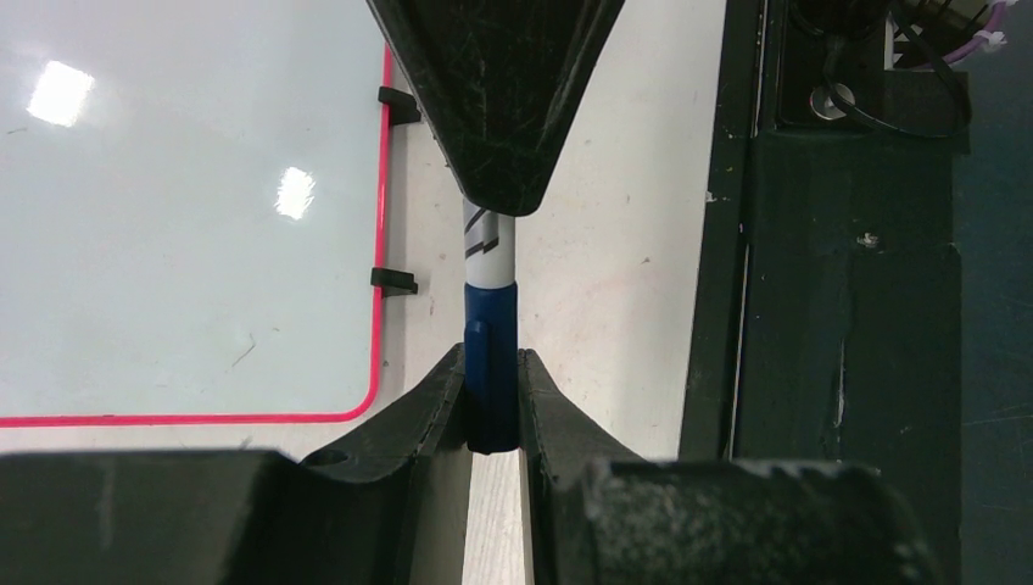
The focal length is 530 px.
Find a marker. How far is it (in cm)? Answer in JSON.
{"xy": [489, 230], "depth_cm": 10.5}
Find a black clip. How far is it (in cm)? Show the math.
Pixel: (403, 112)
Endpoints: (390, 87), (407, 124)
Span in pixels = sqrt((407 - 390)^2 + (124 - 87)^2) = 41 px
Physical span: about 3.2 cm
Distance = focal length * physical span / span in pixels = 530 * 3.2 / 41 = 41.4 cm
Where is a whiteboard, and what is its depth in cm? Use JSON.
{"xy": [191, 109], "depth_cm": 38.9}
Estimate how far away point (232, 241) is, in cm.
36.7
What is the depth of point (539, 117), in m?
0.084
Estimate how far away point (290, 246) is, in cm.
37.7
